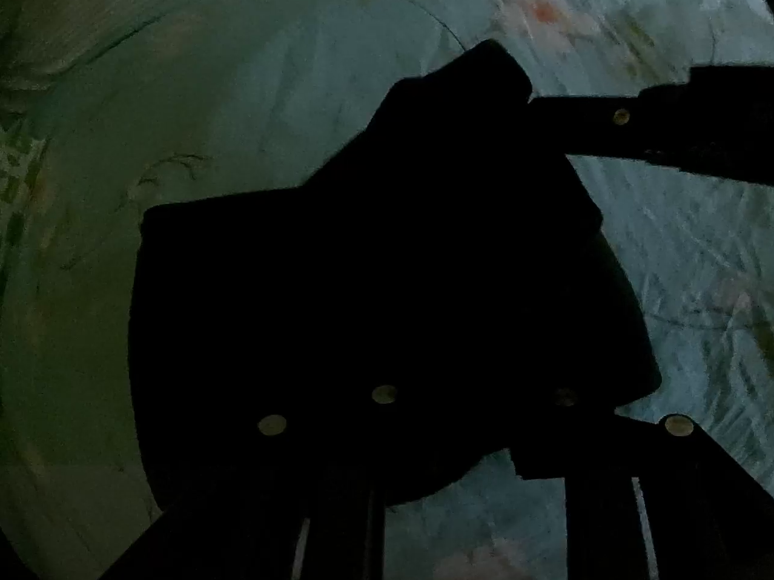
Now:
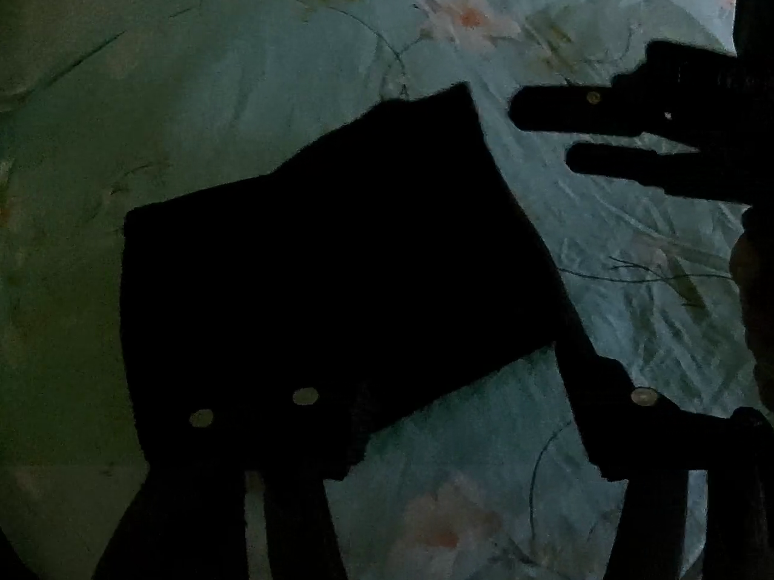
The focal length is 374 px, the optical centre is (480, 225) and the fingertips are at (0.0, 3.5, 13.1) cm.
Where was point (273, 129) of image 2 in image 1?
[322, 124]
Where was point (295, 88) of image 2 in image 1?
[350, 80]
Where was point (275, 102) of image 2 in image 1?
[328, 95]
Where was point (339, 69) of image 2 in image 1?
[398, 61]
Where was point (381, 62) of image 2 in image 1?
[445, 55]
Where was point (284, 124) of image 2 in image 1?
[334, 120]
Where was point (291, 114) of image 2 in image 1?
[341, 110]
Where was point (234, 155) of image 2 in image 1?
[277, 152]
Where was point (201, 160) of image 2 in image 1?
[243, 155]
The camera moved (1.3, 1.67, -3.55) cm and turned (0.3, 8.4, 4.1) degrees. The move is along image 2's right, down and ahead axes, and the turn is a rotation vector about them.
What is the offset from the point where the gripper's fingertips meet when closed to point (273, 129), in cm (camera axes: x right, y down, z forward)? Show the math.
Same point in image 1: (322, 124)
Lens distortion: too large to triangulate
Depth ≈ 24.8 cm
Right of the camera ≈ -15.9 cm
Down from the camera ≈ -7.3 cm
Offset = (right, down, depth) − fingertips = (-15.9, -7.3, 24.8) − (0.0, 3.5, 13.1) = (-15.9, -10.8, 11.7) cm
Between the fingers? no
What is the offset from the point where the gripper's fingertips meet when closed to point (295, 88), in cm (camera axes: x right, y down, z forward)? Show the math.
Same point in image 1: (350, 80)
Lens distortion: too large to triangulate
Depth ≈ 26.0 cm
Right of the camera ≈ -14.9 cm
Down from the camera ≈ -11.0 cm
Offset = (right, down, depth) − fingertips = (-14.9, -11.0, 26.0) − (0.0, 3.5, 13.1) = (-14.9, -14.5, 12.9) cm
Between the fingers? no
